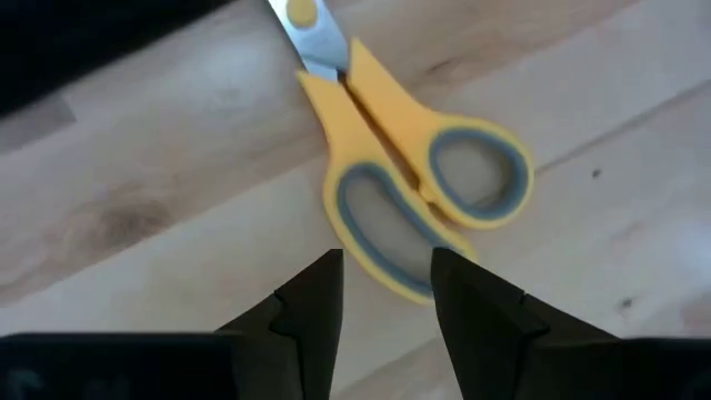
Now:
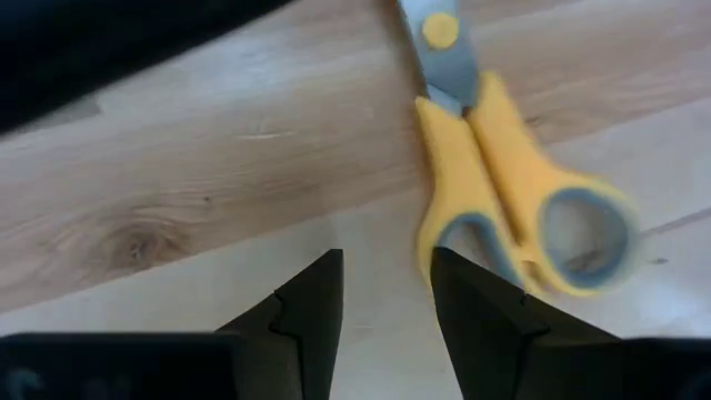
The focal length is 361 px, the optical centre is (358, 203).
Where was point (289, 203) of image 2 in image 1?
[243, 171]
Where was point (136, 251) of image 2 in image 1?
[125, 229]
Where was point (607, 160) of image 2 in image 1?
[526, 88]
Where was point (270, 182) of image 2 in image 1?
[224, 156]
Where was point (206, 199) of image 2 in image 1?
[173, 177]
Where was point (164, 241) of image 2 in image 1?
[145, 219]
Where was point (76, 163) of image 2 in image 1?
[64, 165]
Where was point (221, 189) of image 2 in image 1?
[184, 168]
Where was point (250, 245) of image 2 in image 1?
[217, 211]
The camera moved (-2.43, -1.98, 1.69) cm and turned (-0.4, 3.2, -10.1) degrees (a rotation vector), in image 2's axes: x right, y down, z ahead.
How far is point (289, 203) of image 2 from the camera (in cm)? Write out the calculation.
In image 1: (243, 171)
Lens distortion: small
Corrected for the turn = (243, 171) rotated by (0.4, -3.2, 10.1) degrees = (228, 146)
Disparity in x = 228 − 289 = -61 px
Pixels from centre = 228 − 358 = -130 px
Depth = (focal length × move right − pixels from centre × move ahead) / disparity = (361 × (-2.43) − (-130) × 1.69) / (-61) = (-877.23 − (-219.7)) / (-61) = -657.53 / (-61) = 10.8 cm
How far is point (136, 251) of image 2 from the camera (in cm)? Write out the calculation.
In image 1: (125, 229)
Lens distortion: small
Corrected for the turn = (125, 229) rotated by (0.4, -3.2, 10.1) degrees = (95, 183)
Disparity in y = 183 − 251 = -68 px
Pixels from centre = 183 − 203 = -20 px
Depth = (focal length × move down − pixels from centre × move ahead) / disparity = (361 × (-1.98) − (-20) × 1.69) / (-68) = (-714.78 − (-33.8)) / (-68) = -680.98 / (-68) = 10.0 cm
